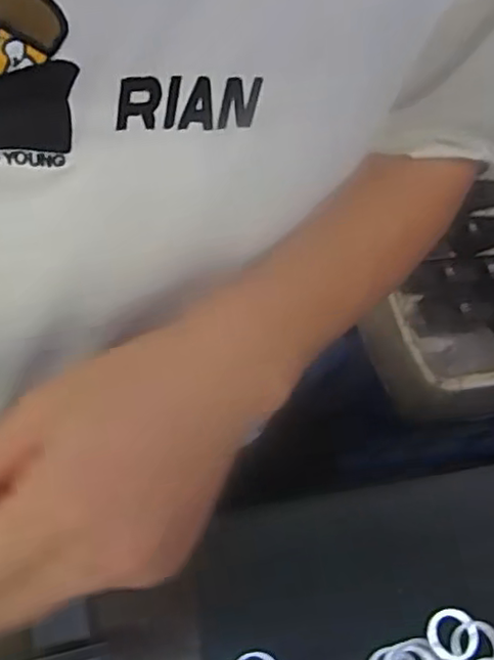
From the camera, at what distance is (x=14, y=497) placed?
19.5 centimetres

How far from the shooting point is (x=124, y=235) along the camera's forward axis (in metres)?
0.255

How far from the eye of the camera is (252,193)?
0.884ft

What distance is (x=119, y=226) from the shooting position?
0.250 meters

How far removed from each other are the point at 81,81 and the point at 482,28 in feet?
0.575

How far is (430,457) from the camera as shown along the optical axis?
0.958 meters

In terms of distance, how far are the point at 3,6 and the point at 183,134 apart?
7.3cm

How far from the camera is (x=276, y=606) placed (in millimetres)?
313

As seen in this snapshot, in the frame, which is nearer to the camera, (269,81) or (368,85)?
(269,81)

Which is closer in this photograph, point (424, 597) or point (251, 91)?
point (251, 91)

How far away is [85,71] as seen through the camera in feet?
0.650

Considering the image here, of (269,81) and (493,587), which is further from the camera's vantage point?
(493,587)

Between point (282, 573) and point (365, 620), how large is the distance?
50mm

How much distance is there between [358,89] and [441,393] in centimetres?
35.3

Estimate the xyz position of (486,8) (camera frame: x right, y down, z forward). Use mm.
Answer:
(95, -128, 268)

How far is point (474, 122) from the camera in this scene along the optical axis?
0.346 meters

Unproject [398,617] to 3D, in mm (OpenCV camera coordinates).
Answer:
(82, 156, 321)

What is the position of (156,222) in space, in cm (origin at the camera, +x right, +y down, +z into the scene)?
(-3.8, -4.4, 25.7)

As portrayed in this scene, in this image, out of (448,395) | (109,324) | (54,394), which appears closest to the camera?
(54,394)

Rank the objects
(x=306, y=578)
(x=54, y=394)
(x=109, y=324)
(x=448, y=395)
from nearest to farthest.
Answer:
1. (x=54, y=394)
2. (x=109, y=324)
3. (x=306, y=578)
4. (x=448, y=395)

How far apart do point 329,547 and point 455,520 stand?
0.077 metres

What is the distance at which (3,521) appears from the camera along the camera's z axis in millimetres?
192

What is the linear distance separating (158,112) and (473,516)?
279 millimetres
